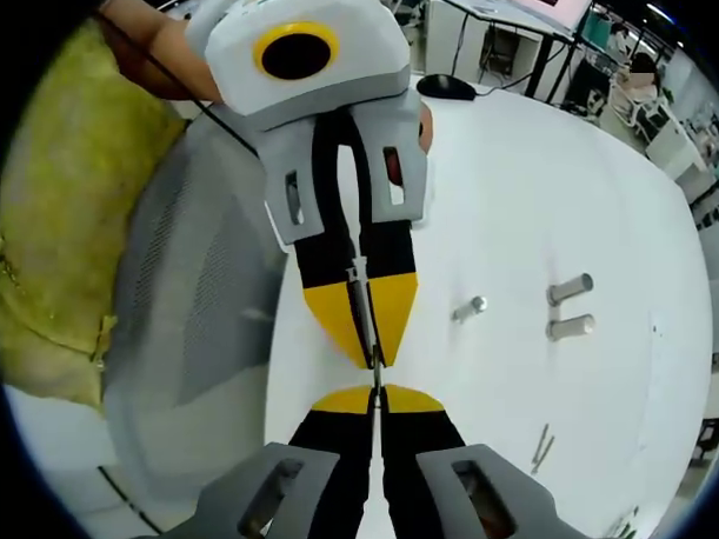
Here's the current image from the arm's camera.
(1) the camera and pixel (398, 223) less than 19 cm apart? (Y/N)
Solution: Y.
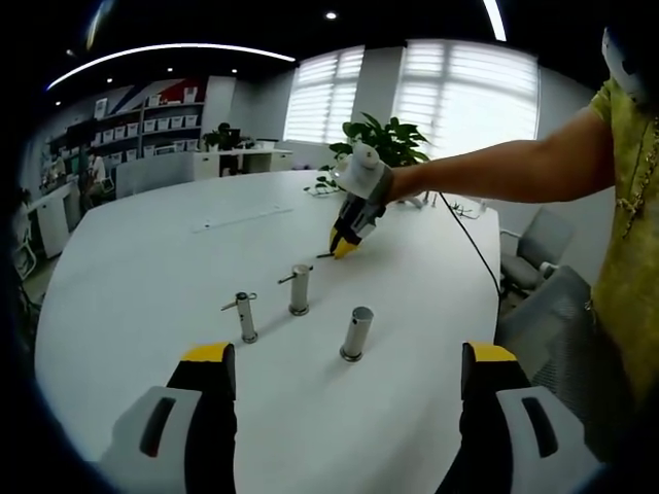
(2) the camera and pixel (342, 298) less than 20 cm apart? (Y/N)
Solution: N.
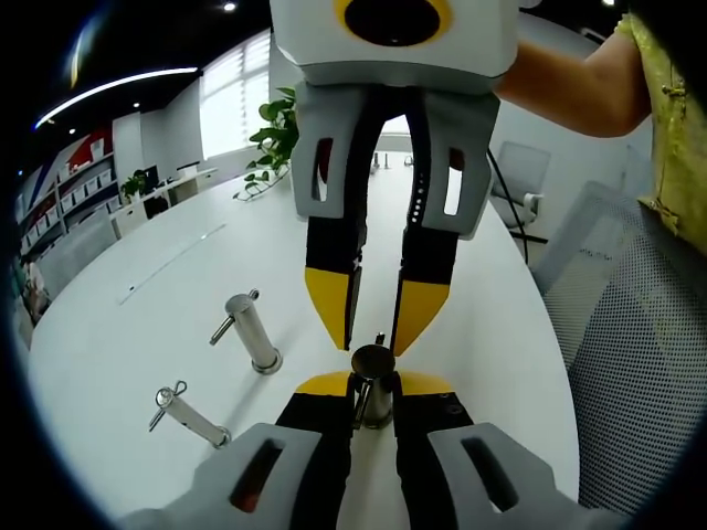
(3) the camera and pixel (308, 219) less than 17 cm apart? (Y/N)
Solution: Y.
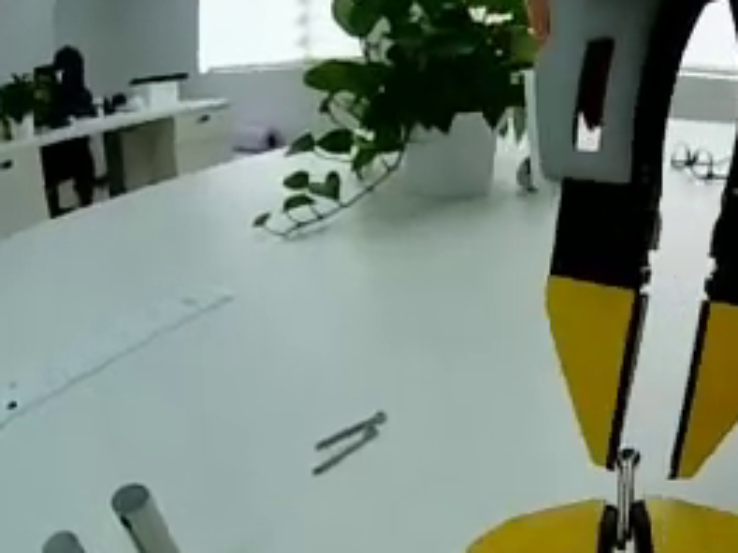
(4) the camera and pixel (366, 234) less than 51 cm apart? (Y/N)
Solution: N.
